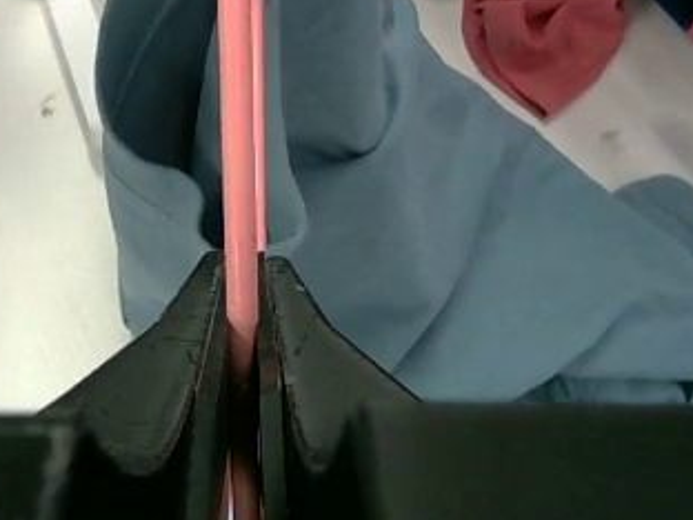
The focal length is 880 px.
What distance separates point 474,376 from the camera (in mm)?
430

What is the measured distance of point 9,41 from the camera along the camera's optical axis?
0.581 m

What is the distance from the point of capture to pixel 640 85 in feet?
1.854

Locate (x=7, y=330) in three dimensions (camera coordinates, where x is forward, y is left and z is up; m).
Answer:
(0.490, 0.193, -0.040)

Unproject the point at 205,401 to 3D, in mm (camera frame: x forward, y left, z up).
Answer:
(96, 15, -15)

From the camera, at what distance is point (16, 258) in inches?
20.05

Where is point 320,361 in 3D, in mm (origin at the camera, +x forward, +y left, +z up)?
(98, 3, -11)

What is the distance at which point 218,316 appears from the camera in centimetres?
11.5

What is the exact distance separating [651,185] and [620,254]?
0.072m

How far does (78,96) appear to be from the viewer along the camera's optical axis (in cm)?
56.1

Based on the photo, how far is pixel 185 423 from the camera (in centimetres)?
8.2

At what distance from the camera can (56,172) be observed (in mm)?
535

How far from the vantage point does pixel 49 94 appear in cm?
56.1

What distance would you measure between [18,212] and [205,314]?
45.0 centimetres

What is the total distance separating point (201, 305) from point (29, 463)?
7.7cm
